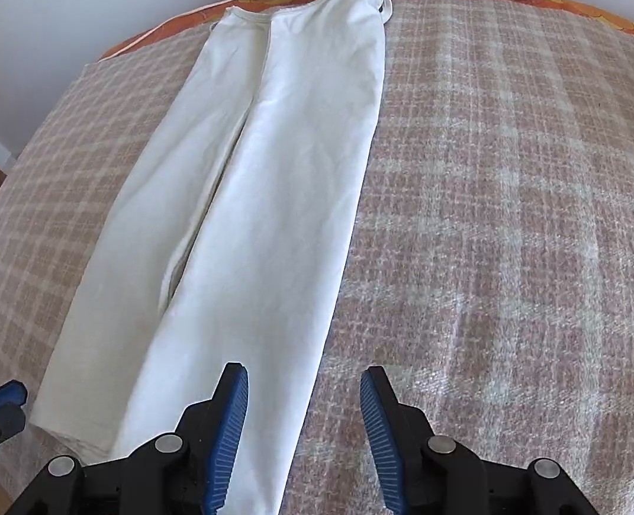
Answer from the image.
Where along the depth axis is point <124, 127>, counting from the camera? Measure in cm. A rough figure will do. Somewhere near 33 cm.
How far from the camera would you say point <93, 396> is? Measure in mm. That's 188 mm.
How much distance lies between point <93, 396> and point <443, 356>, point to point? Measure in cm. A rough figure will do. Close to 21 cm.
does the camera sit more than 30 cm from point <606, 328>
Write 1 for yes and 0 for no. 0
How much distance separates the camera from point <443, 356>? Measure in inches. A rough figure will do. It's 6 in away.
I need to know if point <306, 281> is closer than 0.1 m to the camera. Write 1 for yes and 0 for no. 0
